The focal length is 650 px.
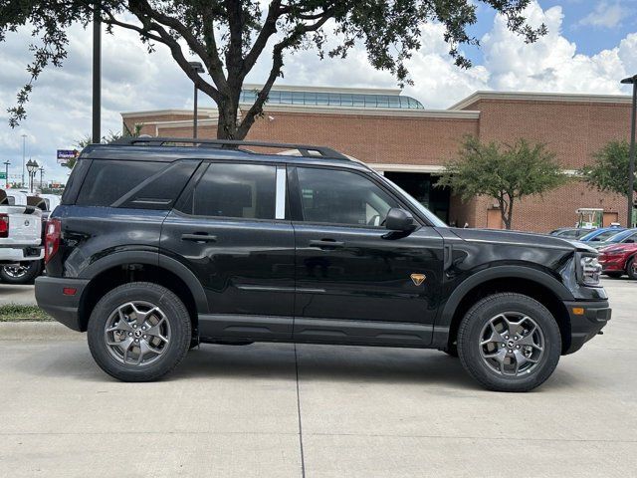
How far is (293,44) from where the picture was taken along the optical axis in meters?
10.1

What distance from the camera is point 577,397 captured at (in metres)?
5.75

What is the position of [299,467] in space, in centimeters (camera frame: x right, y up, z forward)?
(-12, -137, 392)

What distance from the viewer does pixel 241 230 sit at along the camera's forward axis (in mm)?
5695

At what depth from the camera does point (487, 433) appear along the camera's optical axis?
465 cm

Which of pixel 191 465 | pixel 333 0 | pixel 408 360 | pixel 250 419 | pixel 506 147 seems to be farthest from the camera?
pixel 506 147

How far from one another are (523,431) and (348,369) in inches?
86.8

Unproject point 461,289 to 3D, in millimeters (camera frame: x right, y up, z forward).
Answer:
(1231, -433, 5637)

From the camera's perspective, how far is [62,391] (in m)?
5.52

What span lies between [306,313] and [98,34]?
685 centimetres

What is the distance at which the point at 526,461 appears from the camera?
4.12 m

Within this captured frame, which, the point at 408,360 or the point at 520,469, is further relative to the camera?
the point at 408,360

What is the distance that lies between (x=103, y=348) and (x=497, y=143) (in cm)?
4435

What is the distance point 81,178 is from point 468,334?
12.2 ft

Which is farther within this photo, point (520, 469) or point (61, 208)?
point (61, 208)

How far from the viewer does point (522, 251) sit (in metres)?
5.68

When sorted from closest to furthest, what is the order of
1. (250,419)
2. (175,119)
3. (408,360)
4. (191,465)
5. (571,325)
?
(191,465) < (250,419) < (571,325) < (408,360) < (175,119)

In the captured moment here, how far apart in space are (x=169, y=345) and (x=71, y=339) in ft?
8.38

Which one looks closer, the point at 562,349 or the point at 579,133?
the point at 562,349

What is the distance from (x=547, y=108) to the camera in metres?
49.9

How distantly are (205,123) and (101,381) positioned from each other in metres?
47.4

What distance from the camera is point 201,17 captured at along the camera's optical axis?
10.4 m

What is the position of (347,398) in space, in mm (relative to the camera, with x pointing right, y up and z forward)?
(245, -1334, 5461)
